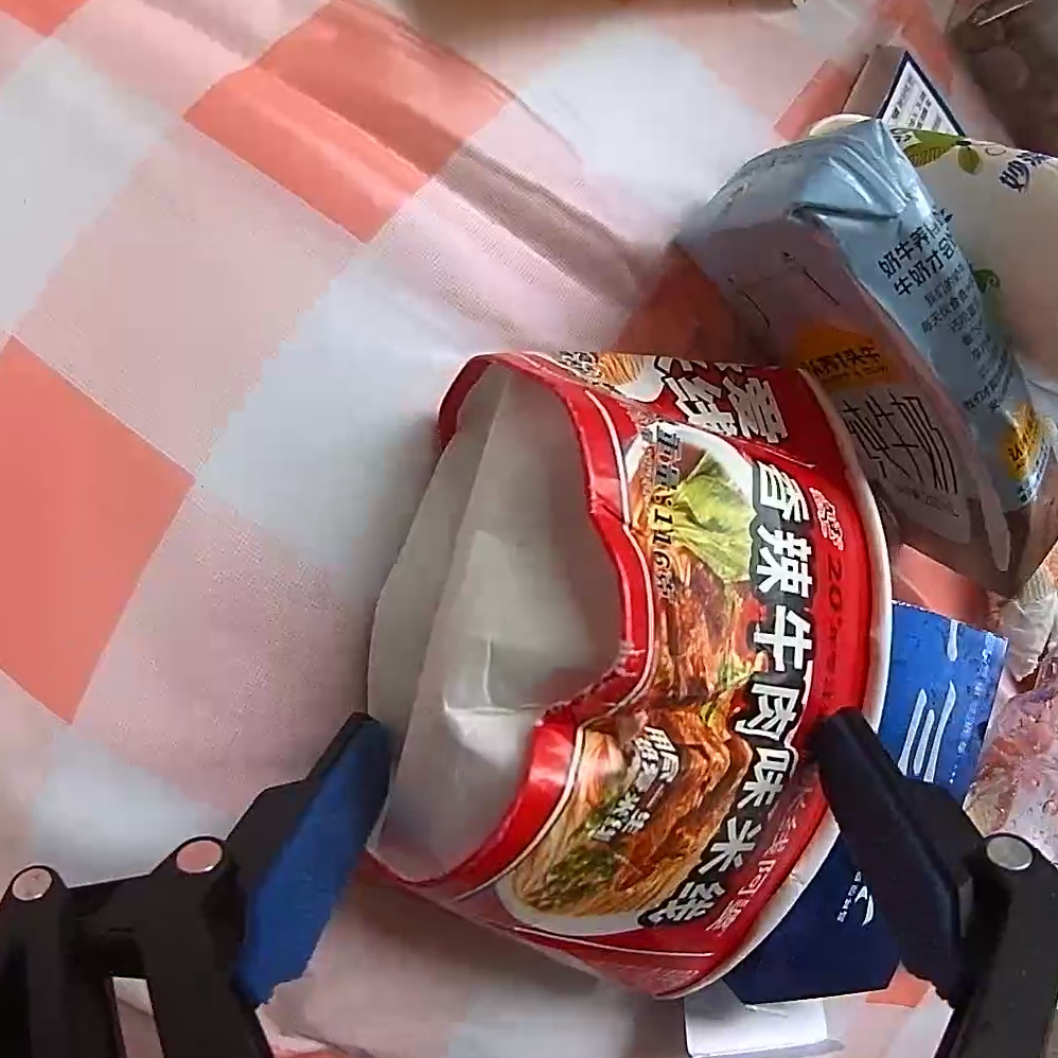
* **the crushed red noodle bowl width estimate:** 0.076 m
